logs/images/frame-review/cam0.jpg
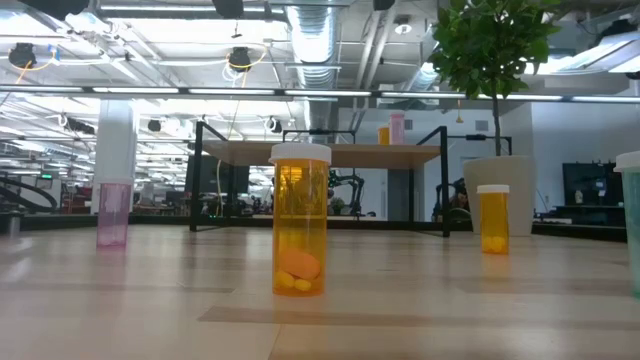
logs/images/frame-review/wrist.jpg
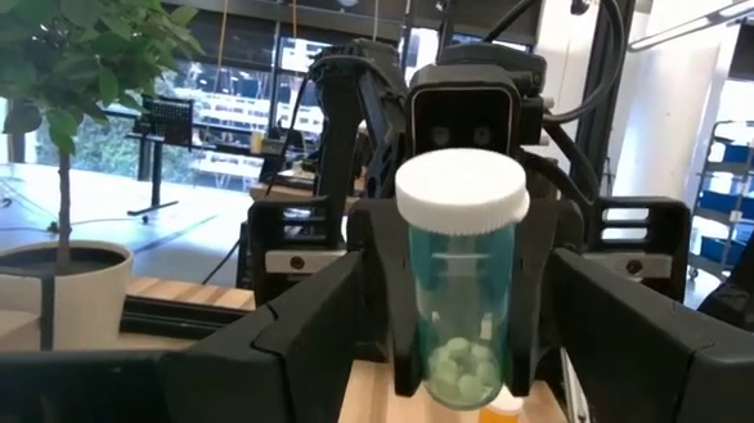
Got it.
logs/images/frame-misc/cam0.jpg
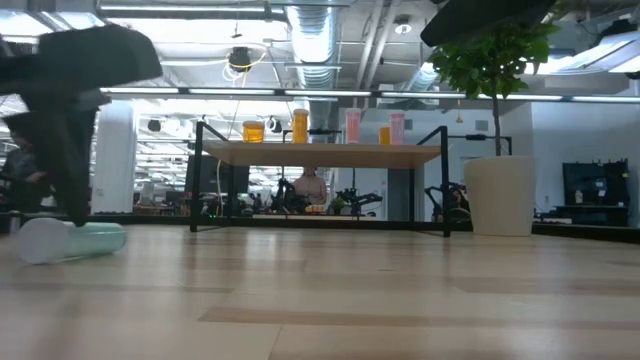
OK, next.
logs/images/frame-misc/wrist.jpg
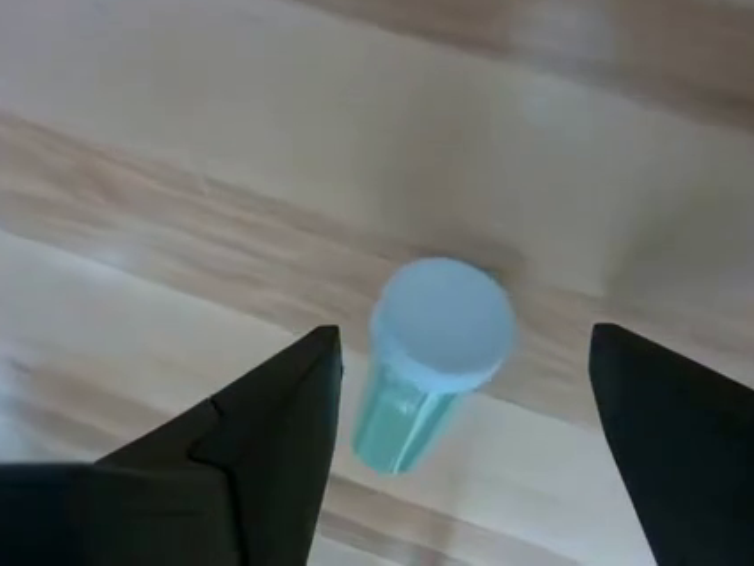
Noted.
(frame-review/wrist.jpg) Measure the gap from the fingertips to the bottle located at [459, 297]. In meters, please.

0.022 m

